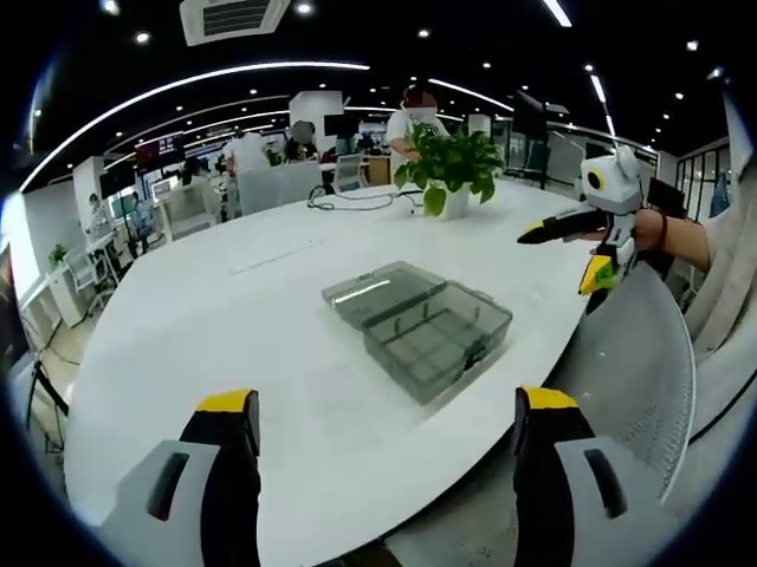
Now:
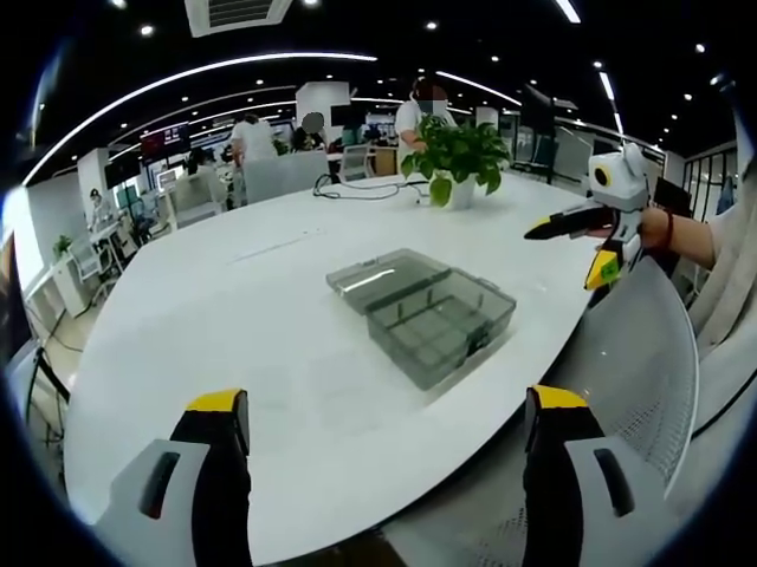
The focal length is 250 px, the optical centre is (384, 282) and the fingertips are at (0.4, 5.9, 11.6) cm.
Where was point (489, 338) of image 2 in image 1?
[485, 351]
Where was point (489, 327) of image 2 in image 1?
[485, 341]
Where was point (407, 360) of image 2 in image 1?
[402, 376]
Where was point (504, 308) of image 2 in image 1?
[500, 321]
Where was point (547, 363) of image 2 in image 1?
[544, 372]
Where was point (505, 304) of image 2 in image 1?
[502, 316]
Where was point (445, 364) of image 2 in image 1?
[441, 378]
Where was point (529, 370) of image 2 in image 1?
[526, 380]
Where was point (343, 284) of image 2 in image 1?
[337, 297]
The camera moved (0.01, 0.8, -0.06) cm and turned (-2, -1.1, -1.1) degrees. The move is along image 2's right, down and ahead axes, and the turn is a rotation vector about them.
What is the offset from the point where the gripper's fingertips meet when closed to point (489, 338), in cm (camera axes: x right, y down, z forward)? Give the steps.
In image 1: (485, 351)
Lens distortion: small
Without the rotation = (485, 351) rotated by (2, 1.1, 1.1) degrees = (488, 344)
Shift in y = 344 − 338 = 6 px, too small to triangulate
Depth ≈ 27.3 cm
Right of the camera ≈ 12.4 cm
Down from the camera ≈ 6.6 cm
From the fingertips = (right, down, depth) − fingertips = (12.4, 6.6, 27.3) − (0.4, 5.9, 11.6) = (12.0, 0.7, 15.7) cm
Between the fingers? no
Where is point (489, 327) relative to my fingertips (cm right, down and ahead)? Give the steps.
In image 1: (485, 341)
Lens distortion: small
Without the rotation = (485, 341) rotated by (2, 1.1, 1.1) degrees = (489, 334)
Shift in y = 334 − 327 = 7 px, too small to triangulate
Depth ≈ 25.9 cm
Right of the camera ≈ 11.7 cm
Down from the camera ≈ 5.1 cm
From the fingertips = (right, down, depth) − fingertips = (11.7, 5.1, 25.9) − (0.4, 5.9, 11.6) = (11.3, -0.8, 14.3) cm
Between the fingers? no
